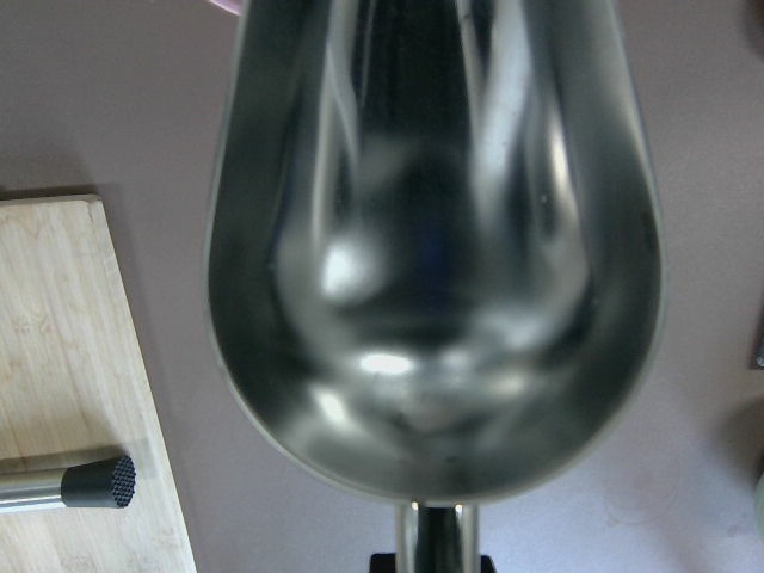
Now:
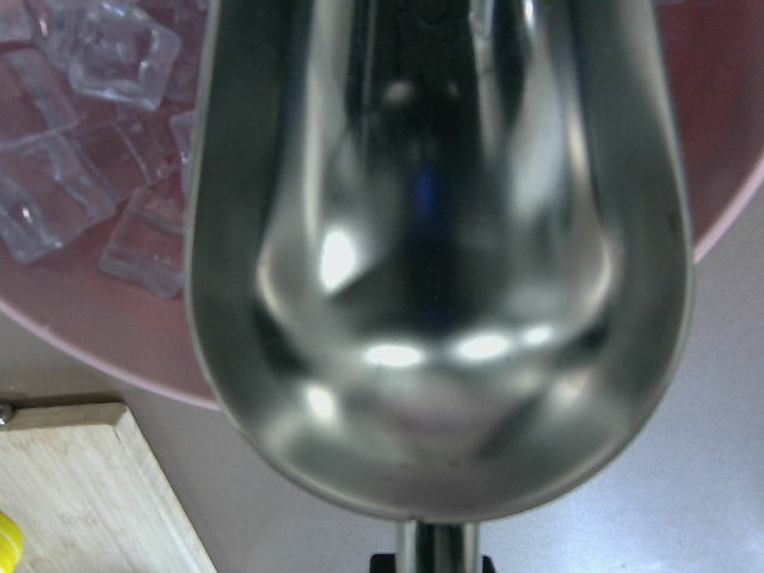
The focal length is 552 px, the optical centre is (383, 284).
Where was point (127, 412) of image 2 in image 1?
[100, 201]
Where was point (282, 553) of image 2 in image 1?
[227, 394]
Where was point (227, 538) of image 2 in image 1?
[174, 375]
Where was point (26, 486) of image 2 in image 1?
out of view
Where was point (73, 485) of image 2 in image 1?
[36, 278]
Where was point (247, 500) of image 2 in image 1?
[200, 323]
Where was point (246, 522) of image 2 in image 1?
[195, 352]
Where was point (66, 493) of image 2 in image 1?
[26, 289]
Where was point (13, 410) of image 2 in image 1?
out of view
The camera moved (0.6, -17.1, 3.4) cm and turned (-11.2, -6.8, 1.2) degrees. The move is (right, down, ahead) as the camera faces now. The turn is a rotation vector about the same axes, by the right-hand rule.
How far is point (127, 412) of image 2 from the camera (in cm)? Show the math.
Same point in image 1: (100, 201)
Lens distortion: small
With the camera's turn undone = (100, 201) rotated by (11.2, 6.8, -1.2) degrees = (165, 99)
Parallax in y = 99 - 412 = -313 px
Pixels from centre = 99 - 284 = -185 px
Depth = (focal length · move down - pixels from centre · move ahead) / parallax = (552 · (-17.1) - (-185) · 3.4) / (-313) = (-9439.2 - (-629)) / (-313) = -8810.2 / (-313) = 28.1 cm
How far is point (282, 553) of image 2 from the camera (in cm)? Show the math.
Same point in image 1: (227, 394)
Lens distortion: small
With the camera's turn undone = (227, 394) rotated by (11.2, 6.8, -1.2) degrees = (299, 286)
Parallax in y = 286 - 553 = -267 px
Pixels from centre = 286 - 284 = 2 px
Depth = (focal length · move down - pixels from centre · move ahead) / parallax = (552 · (-17.1) - 2 · 3.4) / (-267) = (-9439.2 - 6.8) / (-267) = -9446 / (-267) = 35.4 cm
